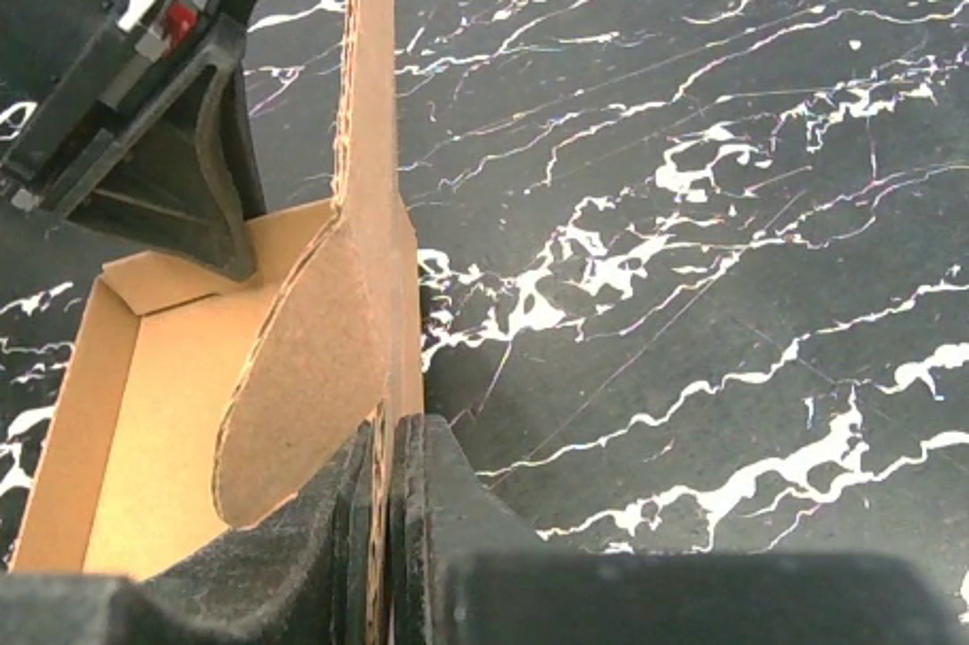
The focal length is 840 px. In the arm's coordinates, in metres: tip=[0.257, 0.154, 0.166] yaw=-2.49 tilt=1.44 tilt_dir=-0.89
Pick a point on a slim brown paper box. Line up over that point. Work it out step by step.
Slim brown paper box: at (214, 390)
Where the gripper would land: (505, 628)
Error right in the picture ≈ -0.109 m
Error up in the picture ≈ 0.097 m
Picture right, in the arm's axes = (cos(yaw), sin(yaw)) = (cos(-2.49), sin(-2.49)) = (-0.795, -0.606)
Picture up, in the arm's axes = (-sin(yaw), cos(yaw)) = (0.606, -0.795)
Move = error right × picture right + error up × picture up = -0.109 × (-0.795, -0.606) + 0.097 × (0.606, -0.795) = (0.145, -0.011) m
New position = tip + move = (0.257, 0.154) + (0.145, -0.011) = (0.402, 0.143) m
Distance to move = √(0.145² + (-0.011)²) = 0.145 m
Lined up before moving (within 0.02 m)? 0.145 ≥ 0.02, so no
